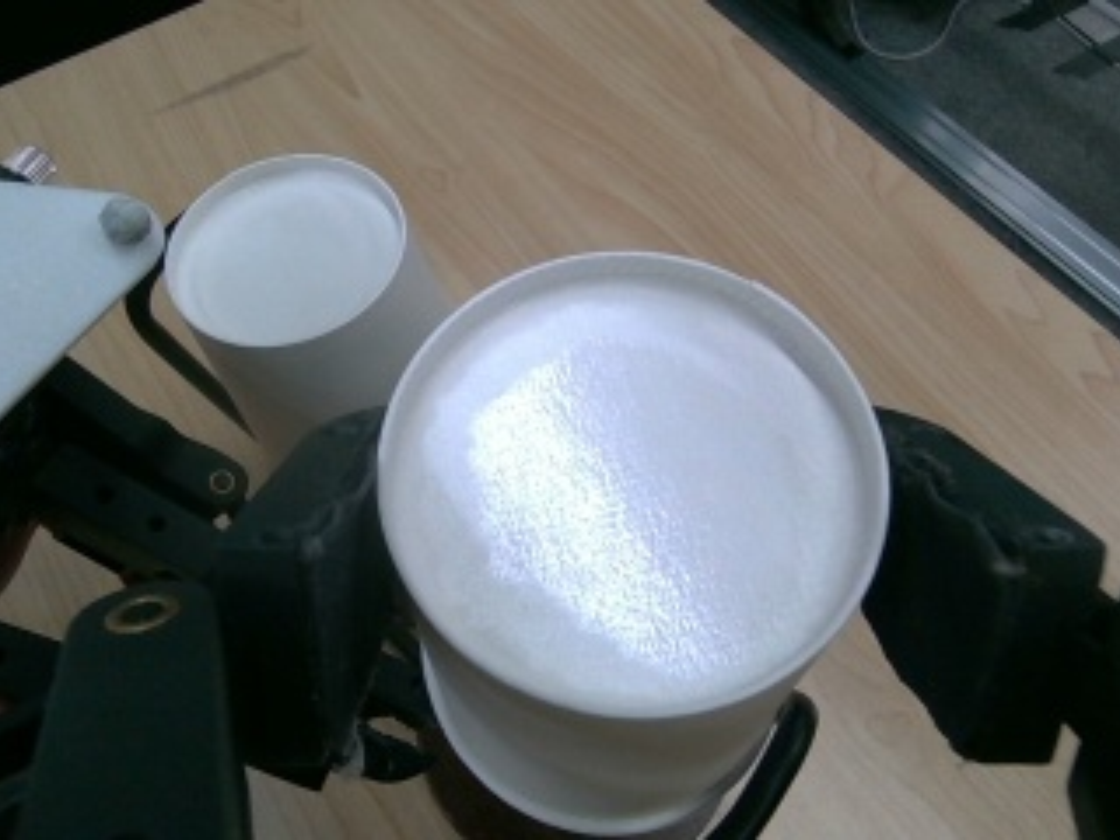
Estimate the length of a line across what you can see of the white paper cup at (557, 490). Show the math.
True size ≈ 5.1 cm
Endpoints: (400, 385), (807, 659)
Size in the image = √((807 - 400)² + (659 - 385)²) = 491 px
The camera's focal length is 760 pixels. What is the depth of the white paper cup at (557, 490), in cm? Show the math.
Depth = focal length × true size / size in the image = 760 × 5.1 / 491 = 7.9 cm
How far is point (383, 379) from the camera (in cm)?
18.0
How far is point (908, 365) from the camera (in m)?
0.32
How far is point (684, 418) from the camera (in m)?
0.09
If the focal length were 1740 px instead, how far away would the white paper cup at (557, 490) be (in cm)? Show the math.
Depth = focal length × true size / size in the image = 1740 × 5.1 / 491 = 18.1 cm
